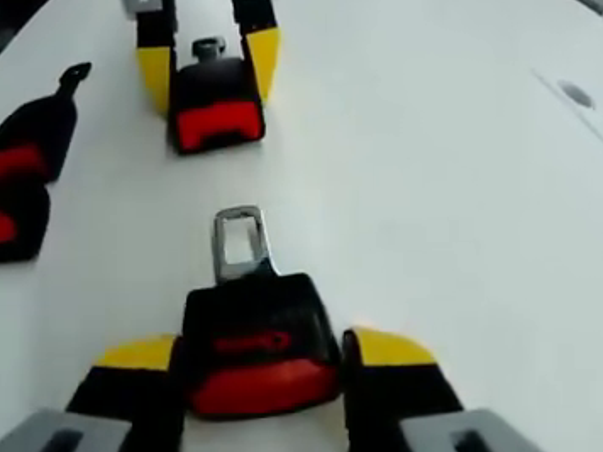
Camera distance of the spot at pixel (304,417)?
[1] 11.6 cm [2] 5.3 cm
[1]
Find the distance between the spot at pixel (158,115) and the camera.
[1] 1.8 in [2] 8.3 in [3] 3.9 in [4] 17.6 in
[2]
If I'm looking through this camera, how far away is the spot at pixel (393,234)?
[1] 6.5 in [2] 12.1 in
[1]
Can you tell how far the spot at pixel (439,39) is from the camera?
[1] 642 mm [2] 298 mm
[2]
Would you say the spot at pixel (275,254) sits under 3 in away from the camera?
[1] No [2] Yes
[1]
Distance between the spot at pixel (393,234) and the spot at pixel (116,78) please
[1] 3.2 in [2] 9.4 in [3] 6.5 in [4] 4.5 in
[2]
